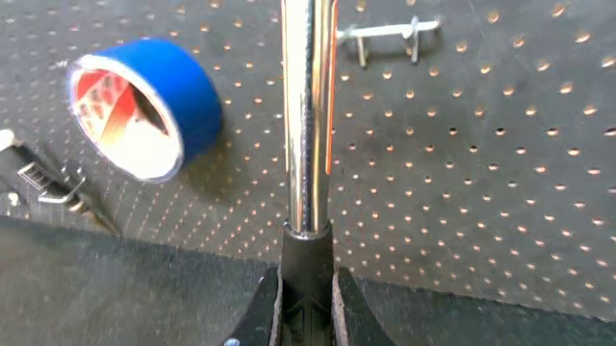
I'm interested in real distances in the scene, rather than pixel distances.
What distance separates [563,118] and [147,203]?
15.23 inches

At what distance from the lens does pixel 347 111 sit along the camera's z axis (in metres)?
0.21

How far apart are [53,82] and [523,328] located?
46.8 centimetres

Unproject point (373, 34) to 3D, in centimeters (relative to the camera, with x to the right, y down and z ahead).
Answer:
(3.8, -8.0, 17.7)

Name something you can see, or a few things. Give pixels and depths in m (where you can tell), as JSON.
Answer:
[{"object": "pliers", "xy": [39, 178], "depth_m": 0.369}, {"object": "hammer", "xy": [307, 125], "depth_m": 0.070}, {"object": "tape roll", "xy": [144, 106]}]

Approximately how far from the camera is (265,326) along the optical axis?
0.216ft

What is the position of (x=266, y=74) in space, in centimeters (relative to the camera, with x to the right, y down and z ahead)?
(-2.8, -7.0, 21.8)

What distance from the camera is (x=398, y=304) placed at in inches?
11.56

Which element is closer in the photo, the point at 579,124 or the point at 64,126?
the point at 579,124

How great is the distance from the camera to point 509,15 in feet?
0.49

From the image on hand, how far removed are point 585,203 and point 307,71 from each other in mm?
218

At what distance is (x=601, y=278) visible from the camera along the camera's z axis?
0.22 metres

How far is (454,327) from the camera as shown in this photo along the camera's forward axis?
0.27 meters

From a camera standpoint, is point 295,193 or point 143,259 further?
point 143,259

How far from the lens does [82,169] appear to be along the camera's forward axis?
0.37 m

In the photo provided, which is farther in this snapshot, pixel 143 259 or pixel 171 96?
pixel 143 259

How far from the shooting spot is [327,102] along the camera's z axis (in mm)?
69

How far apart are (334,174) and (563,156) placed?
0.14m
